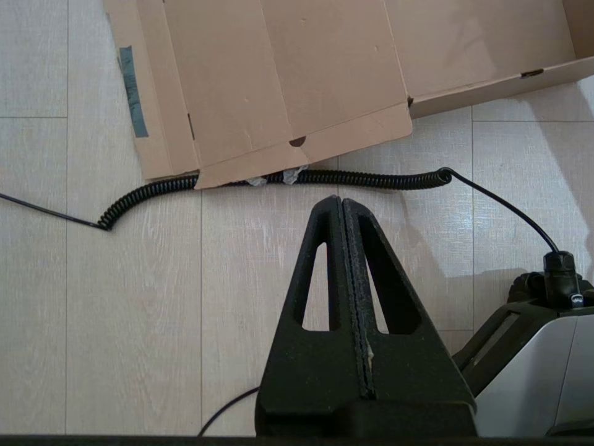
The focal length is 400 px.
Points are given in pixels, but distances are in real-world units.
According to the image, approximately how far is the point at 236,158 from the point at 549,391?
18.36 inches

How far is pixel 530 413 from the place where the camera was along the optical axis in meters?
0.349

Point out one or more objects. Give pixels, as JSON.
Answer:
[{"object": "coiled black cable", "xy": [281, 180]}]

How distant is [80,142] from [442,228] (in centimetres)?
55.5

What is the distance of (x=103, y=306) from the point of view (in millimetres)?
596

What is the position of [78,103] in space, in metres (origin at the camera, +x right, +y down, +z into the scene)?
(-0.328, -0.178, 0.600)

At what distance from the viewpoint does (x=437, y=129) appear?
1.946 ft

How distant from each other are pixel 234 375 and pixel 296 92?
42.5 centimetres

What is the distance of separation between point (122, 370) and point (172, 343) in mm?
86

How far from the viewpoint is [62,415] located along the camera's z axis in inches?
23.48

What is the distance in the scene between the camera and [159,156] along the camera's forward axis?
59.8cm

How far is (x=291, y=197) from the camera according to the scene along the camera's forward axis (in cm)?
59.4

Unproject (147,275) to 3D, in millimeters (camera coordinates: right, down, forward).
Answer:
(-223, 79, 595)

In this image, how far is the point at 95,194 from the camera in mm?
598

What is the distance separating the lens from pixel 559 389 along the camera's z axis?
1.150 ft
